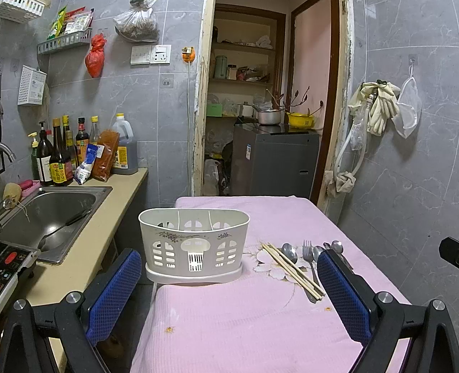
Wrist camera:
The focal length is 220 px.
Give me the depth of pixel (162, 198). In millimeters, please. That's 1016 millimeters.
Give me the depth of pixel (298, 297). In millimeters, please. That's 359 millimeters.
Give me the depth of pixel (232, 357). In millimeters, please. That's 243 millimeters.
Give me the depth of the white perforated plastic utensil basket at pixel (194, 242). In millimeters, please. That's 341 millimeters.
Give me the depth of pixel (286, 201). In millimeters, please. That's 750 millimeters.
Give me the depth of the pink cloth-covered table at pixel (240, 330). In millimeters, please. That's 291 millimeters.
